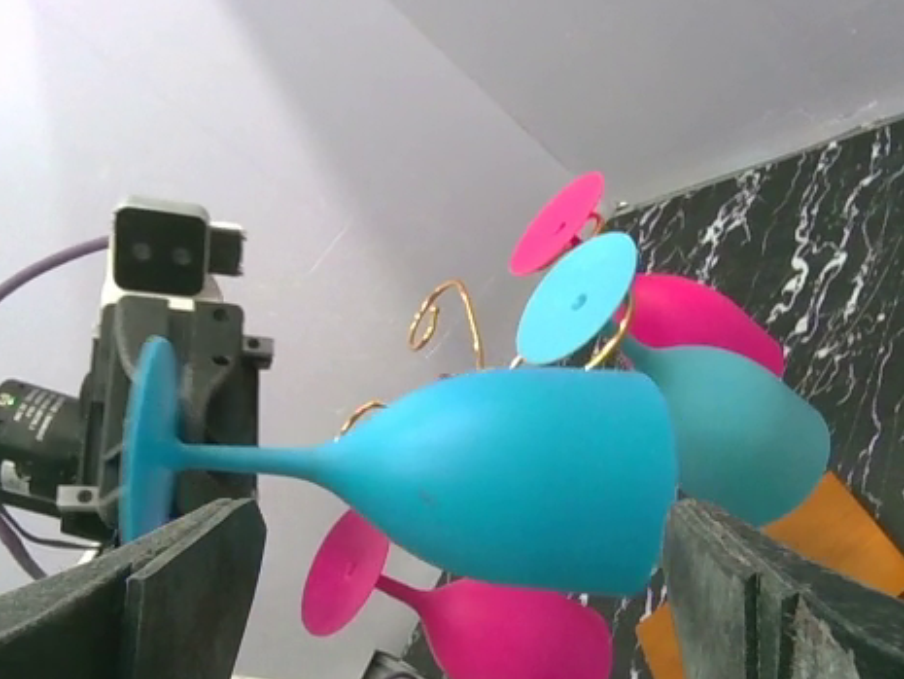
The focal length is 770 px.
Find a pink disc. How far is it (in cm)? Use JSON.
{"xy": [555, 230], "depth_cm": 44.6}
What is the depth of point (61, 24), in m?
0.79
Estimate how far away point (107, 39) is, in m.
0.81
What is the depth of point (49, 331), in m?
0.79
